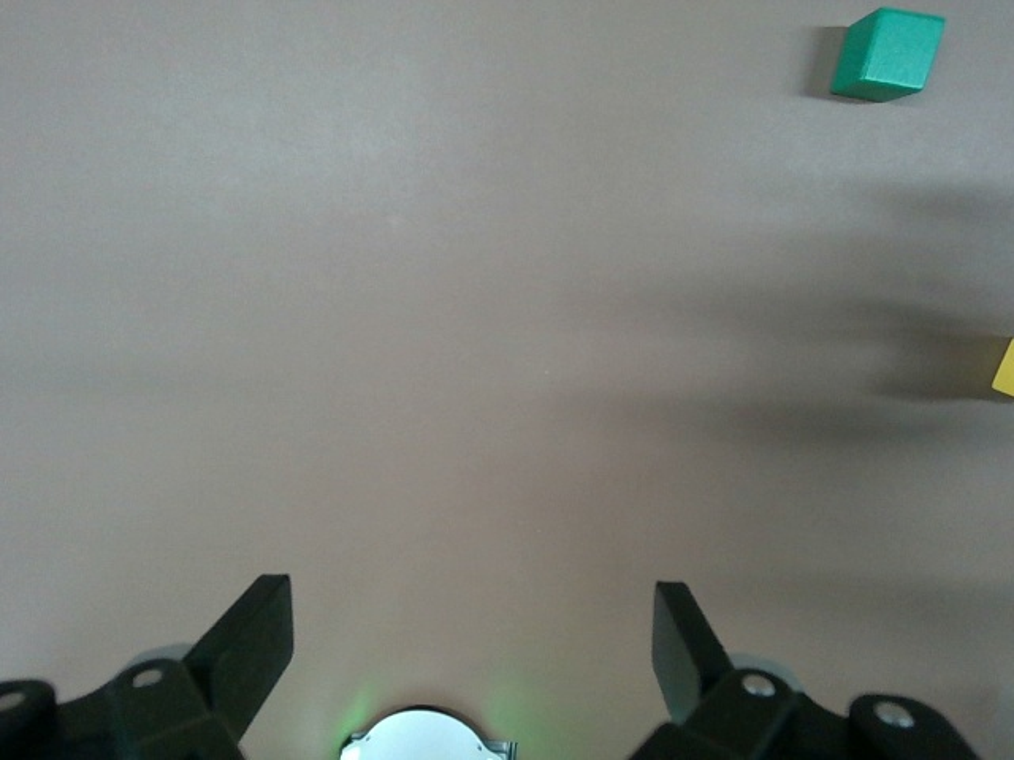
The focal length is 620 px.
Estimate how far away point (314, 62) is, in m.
0.509
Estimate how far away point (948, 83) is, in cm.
49.5
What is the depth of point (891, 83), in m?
0.451
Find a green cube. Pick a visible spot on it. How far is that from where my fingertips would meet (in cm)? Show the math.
Where the fingertips would meet: pixel (472, 618), depth ≈ 16.4 cm
Green cube: pixel (886, 53), depth ≈ 44.5 cm
Ahead = object depth - fingertip depth = 44.5 - 16.4 = 28.1 cm
Right of the fingertips ≈ 28.5 cm
Down from the fingertips ≈ -30.7 cm
Distance = √(ahead² + right² + down²) = √(28.1² + 28.5² + (-30.7)²) = 50.4 cm
